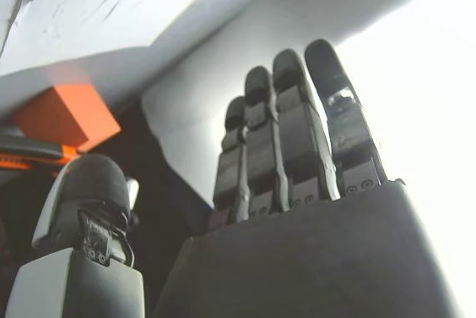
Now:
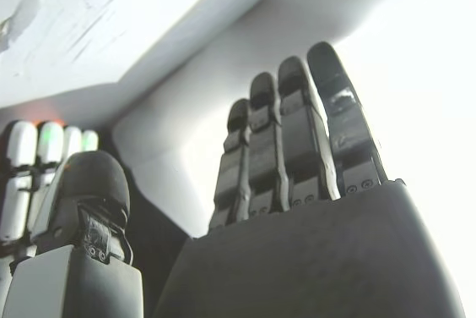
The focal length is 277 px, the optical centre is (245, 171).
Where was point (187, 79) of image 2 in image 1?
[221, 46]
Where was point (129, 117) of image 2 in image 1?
[160, 84]
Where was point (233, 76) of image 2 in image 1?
[270, 45]
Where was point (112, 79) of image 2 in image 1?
[144, 43]
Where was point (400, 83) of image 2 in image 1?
[461, 62]
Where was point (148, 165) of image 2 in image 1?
[177, 135]
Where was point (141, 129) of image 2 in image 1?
[171, 98]
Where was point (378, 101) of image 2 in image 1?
[432, 82]
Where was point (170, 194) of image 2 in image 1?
[197, 166]
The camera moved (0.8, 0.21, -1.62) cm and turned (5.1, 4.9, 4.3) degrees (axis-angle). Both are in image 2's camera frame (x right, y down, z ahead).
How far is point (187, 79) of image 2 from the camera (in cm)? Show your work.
Match in image 1: (221, 46)
Lens distortion: small
Corrected for the turn = (221, 46) rotated by (-5.1, -4.9, -4.3) degrees = (190, 76)
Shift in x = 190 - 187 = 3 px, too small to triangulate
Depth by eye ≈ 43.8 cm
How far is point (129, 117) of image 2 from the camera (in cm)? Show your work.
Match in image 1: (160, 84)
Lens distortion: small
Corrected for the turn = (160, 84) rotated by (-5.1, -4.9, -4.3) degrees = (130, 116)
Shift in x = 130 - 129 = 1 px, too small to triangulate
Depth by eye ≈ 51.4 cm
